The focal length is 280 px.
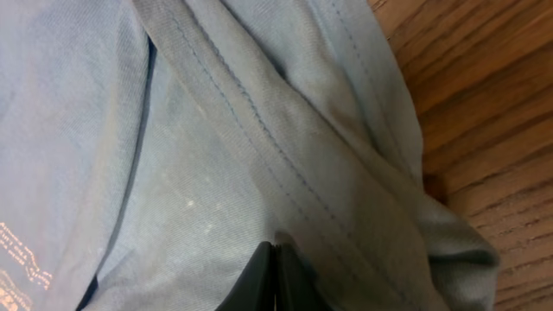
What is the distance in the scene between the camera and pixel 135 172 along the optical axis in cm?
13.2

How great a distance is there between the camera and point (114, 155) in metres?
0.13

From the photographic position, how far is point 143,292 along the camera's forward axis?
147 mm

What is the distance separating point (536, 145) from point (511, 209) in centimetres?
2.1

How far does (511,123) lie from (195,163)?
0.359ft

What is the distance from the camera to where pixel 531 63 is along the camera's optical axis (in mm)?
77

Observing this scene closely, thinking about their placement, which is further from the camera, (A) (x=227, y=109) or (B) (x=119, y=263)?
(B) (x=119, y=263)

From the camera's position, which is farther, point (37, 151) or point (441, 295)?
point (37, 151)

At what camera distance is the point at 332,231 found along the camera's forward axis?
3.74 inches

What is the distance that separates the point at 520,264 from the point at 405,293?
39mm

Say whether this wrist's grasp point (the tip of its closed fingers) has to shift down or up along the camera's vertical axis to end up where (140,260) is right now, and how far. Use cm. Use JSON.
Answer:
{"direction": "down", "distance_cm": 2.0}

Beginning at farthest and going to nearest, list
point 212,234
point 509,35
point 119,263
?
point 119,263, point 212,234, point 509,35

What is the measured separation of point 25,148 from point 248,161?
0.458 ft

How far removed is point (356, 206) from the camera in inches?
3.63

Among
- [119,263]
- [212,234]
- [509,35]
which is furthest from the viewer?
[119,263]

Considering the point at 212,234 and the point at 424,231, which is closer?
the point at 424,231

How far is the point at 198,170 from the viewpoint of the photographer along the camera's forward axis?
0.12 meters

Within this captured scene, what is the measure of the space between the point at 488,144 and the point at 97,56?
152 mm

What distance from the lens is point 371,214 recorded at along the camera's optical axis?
0.300 ft

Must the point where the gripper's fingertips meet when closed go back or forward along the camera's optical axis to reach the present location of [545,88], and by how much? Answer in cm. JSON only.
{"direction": "back", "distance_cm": 1.8}

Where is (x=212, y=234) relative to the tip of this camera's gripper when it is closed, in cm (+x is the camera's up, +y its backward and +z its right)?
(0.1, -2.5, -2.6)

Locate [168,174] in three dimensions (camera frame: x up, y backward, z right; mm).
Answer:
(-9, -124, -47)

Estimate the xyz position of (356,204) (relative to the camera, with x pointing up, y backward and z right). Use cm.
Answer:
(-1.6, -9.2, 2.7)

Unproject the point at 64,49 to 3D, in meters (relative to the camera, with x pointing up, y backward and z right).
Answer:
(0.047, -0.125, -0.095)

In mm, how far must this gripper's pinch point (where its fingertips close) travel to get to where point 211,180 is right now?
41

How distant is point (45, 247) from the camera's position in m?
0.17

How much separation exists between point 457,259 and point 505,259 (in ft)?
0.05
